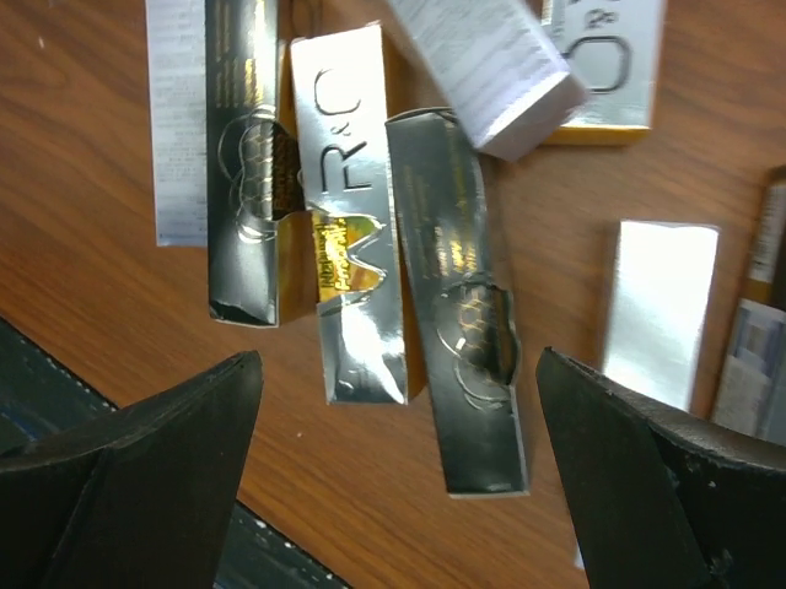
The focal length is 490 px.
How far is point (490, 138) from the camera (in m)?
0.19
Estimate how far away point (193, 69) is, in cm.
25.2
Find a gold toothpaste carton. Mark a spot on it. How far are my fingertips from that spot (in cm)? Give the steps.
Where the fingertips would meet: at (398, 360), depth ≈ 14.9 cm
Gold toothpaste carton: at (372, 361), depth ≈ 24.7 cm
Forward = object depth - fingertip depth = 24.7 - 14.9 = 9.8 cm
Right of the fingertips ≈ -1.4 cm
Down from the fingertips ≈ 1.2 cm
Total distance = sqrt(forward^2 + right^2 + down^2) = sqrt(9.8^2 + (-1.4)^2 + 1.2^2) = 10.0 cm
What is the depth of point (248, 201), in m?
0.24
